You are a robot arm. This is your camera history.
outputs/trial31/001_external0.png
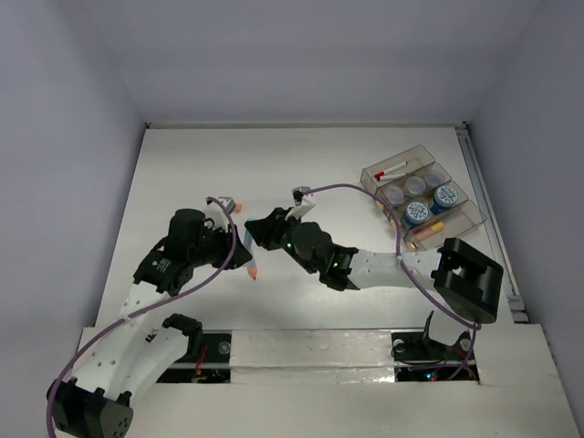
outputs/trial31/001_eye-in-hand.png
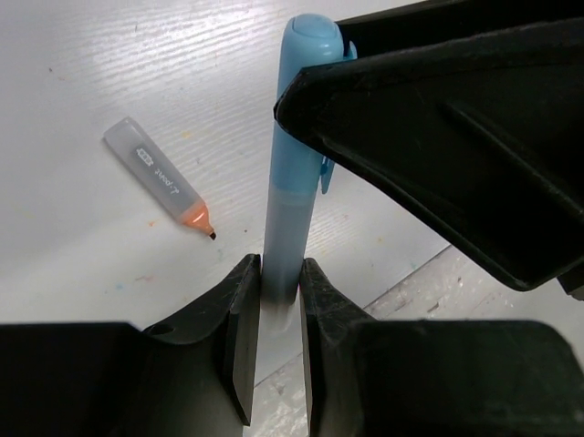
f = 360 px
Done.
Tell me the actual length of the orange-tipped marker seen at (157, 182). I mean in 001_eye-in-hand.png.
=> 10 cm
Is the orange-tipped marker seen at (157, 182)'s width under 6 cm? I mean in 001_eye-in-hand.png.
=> yes
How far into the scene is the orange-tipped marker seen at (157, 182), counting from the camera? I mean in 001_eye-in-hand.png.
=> 25 cm
